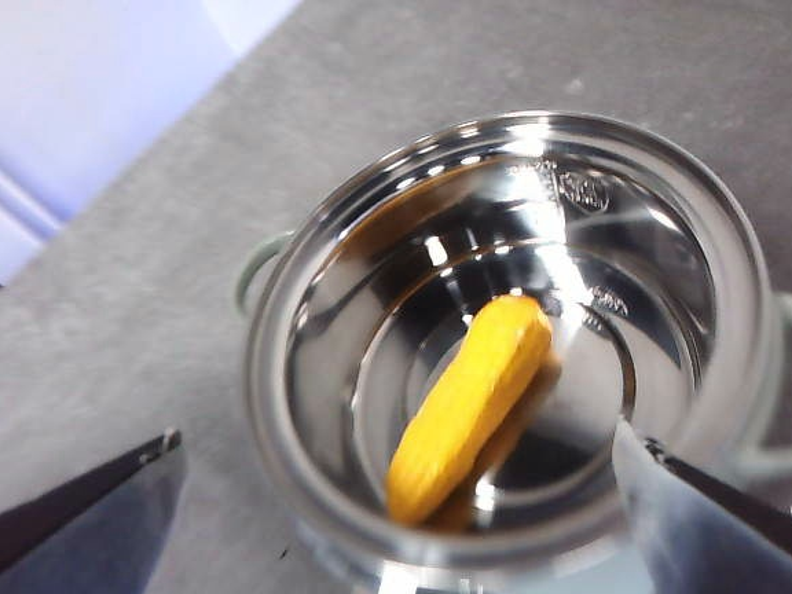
### What two moves in the plane at right angles to the fingers would put the TCP in line with the open steamer at pixel (725, 274)? (in centimeters)
Move 12.9 centimeters to the right and 0.2 centimeters up.

### What's the approach distance from the fingertips to the open steamer at pixel (725, 274)? (in centimeters)
The open steamer at pixel (725, 274) is 12.6 centimeters ahead.

